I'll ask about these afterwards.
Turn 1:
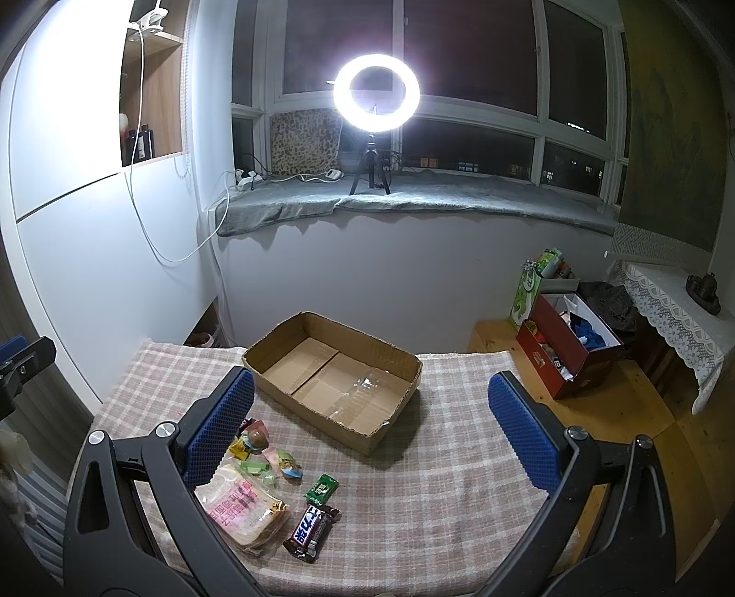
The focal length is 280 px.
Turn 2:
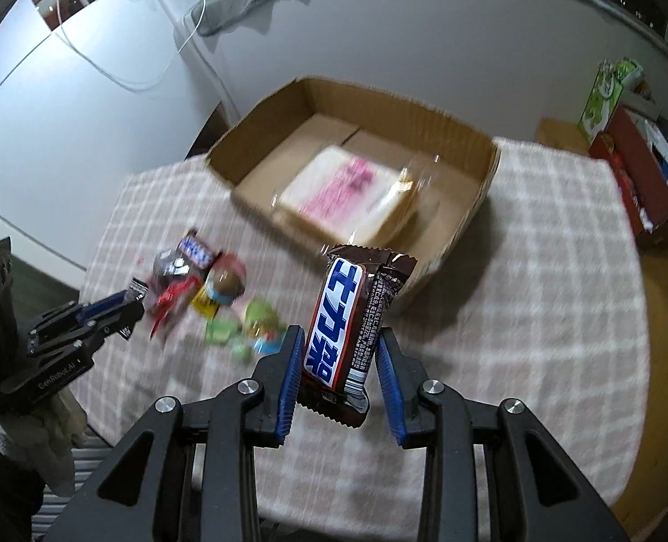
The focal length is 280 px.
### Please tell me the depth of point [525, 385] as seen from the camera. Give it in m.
The depth is 0.165 metres.

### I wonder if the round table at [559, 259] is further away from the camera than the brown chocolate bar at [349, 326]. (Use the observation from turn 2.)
yes

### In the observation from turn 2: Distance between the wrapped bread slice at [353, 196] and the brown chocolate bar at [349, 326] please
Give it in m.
Approximately 0.137 metres.

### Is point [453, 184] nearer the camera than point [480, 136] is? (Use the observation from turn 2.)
no

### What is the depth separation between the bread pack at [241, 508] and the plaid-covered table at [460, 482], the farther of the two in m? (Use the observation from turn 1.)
Just about 0.068 metres.

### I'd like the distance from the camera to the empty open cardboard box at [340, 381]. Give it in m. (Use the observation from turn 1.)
It's about 0.462 metres away.

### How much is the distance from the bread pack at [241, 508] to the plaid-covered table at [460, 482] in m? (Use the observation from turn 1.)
Approximately 0.278 metres.

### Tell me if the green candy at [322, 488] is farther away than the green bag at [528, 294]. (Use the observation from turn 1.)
no

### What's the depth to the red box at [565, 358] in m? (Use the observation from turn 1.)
Somewhere near 0.663 metres.

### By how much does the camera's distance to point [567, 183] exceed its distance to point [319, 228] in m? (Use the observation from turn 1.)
I'd say 0.606 metres.

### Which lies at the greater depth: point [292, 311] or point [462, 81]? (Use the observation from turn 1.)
Point [462, 81] lies farther out.

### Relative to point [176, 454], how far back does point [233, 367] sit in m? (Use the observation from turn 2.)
Point [233, 367] is 0.177 metres farther back.

